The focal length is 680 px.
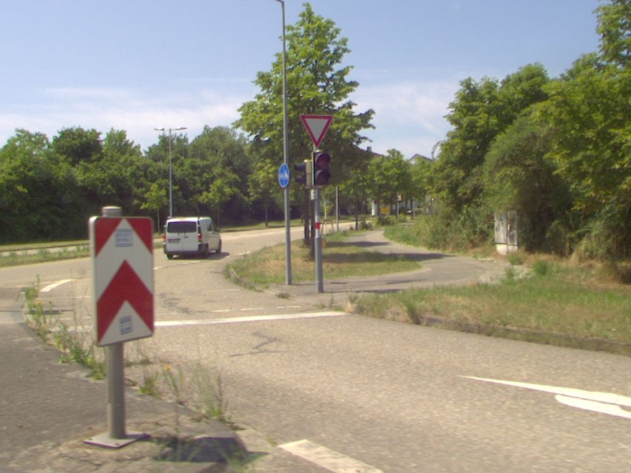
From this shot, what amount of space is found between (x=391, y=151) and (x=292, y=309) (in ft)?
205

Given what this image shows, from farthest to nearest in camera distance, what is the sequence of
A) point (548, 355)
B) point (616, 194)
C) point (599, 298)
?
point (616, 194) → point (599, 298) → point (548, 355)

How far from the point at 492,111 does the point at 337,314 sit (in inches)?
724

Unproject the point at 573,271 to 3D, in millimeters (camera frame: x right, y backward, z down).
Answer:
(6517, -17369, 846)

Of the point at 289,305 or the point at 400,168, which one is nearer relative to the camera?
the point at 289,305

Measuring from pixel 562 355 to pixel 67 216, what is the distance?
6221 centimetres

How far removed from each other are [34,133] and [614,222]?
58.2 metres

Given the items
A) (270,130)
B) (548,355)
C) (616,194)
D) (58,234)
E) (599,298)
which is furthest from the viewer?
(58,234)

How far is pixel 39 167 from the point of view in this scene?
61.5 m

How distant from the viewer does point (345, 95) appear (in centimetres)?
2446

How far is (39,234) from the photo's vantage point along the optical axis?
201 ft

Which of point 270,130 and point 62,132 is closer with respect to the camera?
point 270,130

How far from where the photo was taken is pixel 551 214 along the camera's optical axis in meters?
21.3

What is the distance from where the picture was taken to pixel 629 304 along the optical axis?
11.4 metres

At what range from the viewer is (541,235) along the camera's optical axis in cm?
2121

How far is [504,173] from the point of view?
19967mm

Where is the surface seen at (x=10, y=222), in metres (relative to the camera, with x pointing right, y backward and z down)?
(-26.79, -58.36, -1.21)

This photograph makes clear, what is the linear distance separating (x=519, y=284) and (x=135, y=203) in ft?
196

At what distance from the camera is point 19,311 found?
1296 centimetres

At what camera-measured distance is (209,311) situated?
12814mm

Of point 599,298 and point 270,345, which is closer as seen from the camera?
point 270,345

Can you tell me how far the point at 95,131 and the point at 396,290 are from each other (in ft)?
215

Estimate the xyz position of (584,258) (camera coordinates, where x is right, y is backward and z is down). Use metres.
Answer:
(7.37, -18.83, 0.58)
